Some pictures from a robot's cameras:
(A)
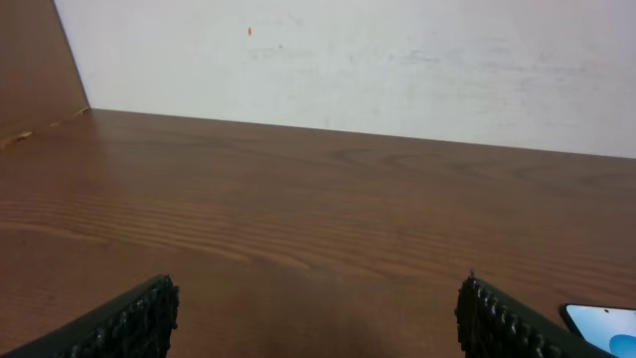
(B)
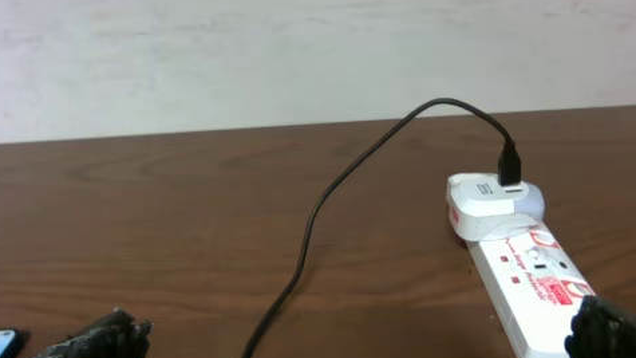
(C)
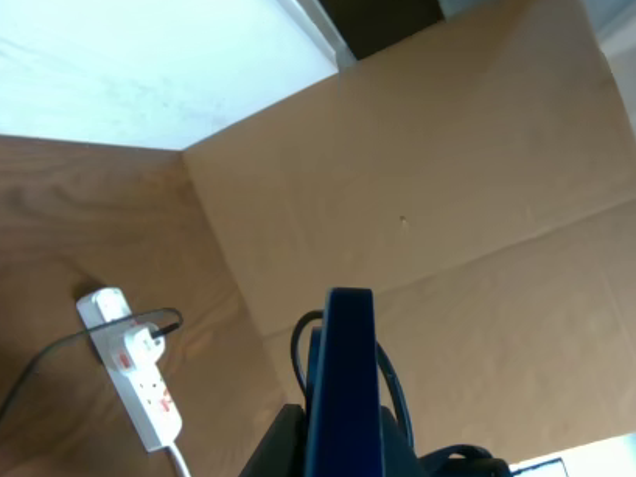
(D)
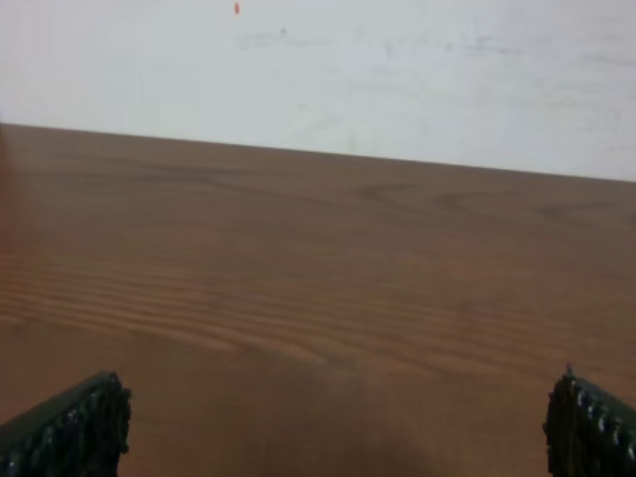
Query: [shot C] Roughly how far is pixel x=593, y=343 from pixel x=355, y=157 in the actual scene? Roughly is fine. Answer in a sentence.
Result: Between pixel x=593, y=343 and pixel x=355, y=157, the distance is 21 inches.
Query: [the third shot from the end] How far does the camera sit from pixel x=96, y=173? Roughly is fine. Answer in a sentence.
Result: Pixel x=96, y=173 appears at a camera distance of 22 inches.
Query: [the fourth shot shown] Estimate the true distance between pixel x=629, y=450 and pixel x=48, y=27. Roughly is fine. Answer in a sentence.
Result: Between pixel x=629, y=450 and pixel x=48, y=27, the distance is 28 inches.
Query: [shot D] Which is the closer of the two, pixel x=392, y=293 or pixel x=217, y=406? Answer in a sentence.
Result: Of pixel x=392, y=293 and pixel x=217, y=406, the shallower in depth is pixel x=217, y=406.
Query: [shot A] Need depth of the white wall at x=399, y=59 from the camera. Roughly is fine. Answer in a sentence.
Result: The scene depth at the white wall at x=399, y=59 is 21 inches.
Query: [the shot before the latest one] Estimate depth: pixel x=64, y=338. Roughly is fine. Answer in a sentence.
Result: Measured from the camera, pixel x=64, y=338 is 22 inches away.
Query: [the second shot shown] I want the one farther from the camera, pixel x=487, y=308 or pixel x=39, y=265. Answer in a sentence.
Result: Out of pixel x=487, y=308 and pixel x=39, y=265, the one further from the camera is pixel x=39, y=265.
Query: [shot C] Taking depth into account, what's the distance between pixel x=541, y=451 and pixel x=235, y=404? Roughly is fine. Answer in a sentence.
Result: Taking depth into account, pixel x=541, y=451 and pixel x=235, y=404 are 23 inches apart.
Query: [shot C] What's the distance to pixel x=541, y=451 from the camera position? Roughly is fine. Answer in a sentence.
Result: In camera coordinates, pixel x=541, y=451 has a depth of 36 inches.
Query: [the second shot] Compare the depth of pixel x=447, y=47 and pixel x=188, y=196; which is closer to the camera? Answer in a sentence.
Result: Looking at pixel x=447, y=47 and pixel x=188, y=196, the camera sits closer to pixel x=188, y=196.
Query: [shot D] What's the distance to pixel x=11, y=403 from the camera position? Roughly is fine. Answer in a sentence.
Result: The scene depth at pixel x=11, y=403 is 11 inches.
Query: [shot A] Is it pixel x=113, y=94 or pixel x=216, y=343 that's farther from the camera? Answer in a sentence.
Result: Ranking pixel x=113, y=94 and pixel x=216, y=343 by depth, the farther comes out as pixel x=113, y=94.
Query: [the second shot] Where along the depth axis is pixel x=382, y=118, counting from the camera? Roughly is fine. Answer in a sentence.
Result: The z-distance from the camera to pixel x=382, y=118 is 24 inches.
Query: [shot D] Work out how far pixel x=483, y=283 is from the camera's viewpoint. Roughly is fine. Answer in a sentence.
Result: Pixel x=483, y=283 appears at a camera distance of 16 inches.
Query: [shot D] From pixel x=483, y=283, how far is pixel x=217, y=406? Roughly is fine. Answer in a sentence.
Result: A straight line from pixel x=483, y=283 to pixel x=217, y=406 would be 9 inches long.
